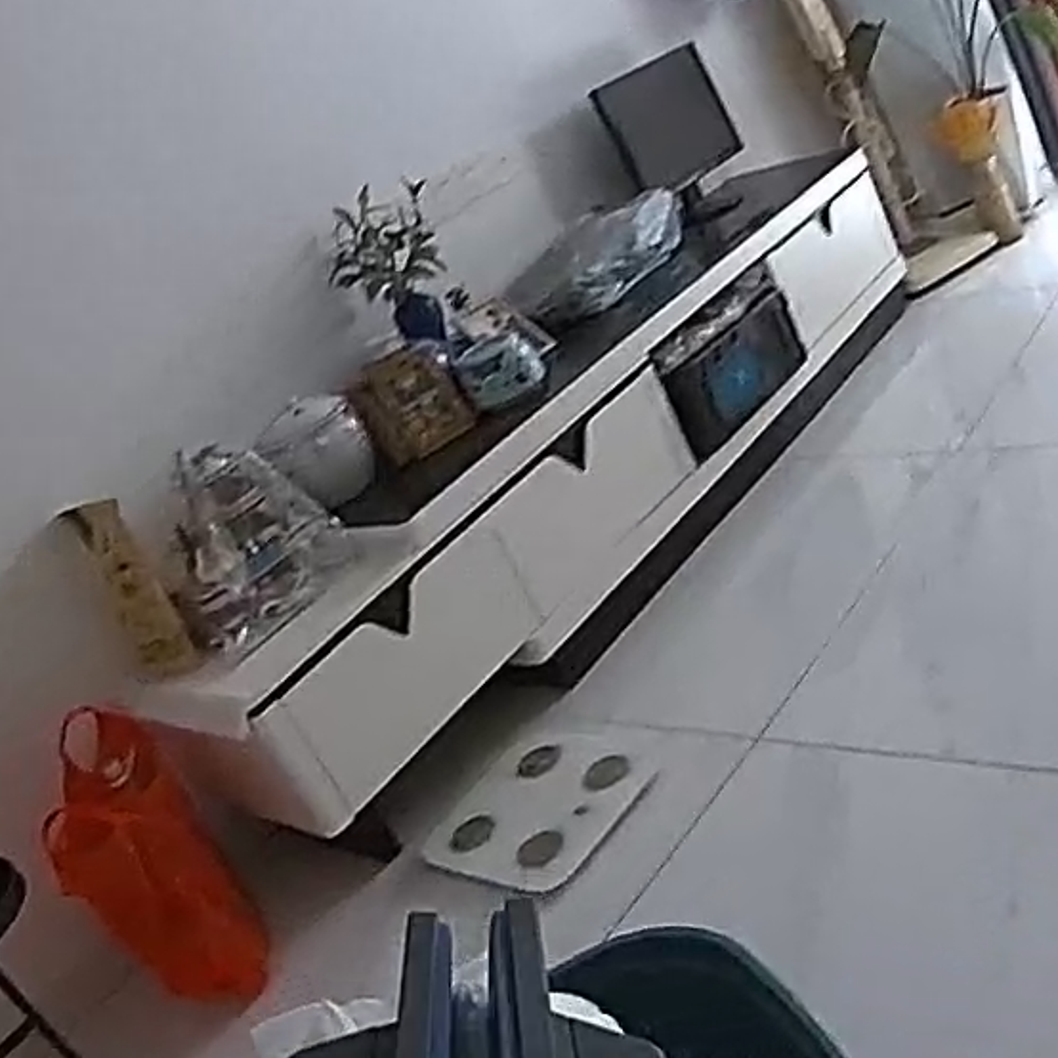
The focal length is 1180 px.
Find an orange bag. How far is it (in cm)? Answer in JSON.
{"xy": [136, 858], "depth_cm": 150.6}
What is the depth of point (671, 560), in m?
2.022
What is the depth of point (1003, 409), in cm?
195.0
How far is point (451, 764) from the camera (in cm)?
185.6
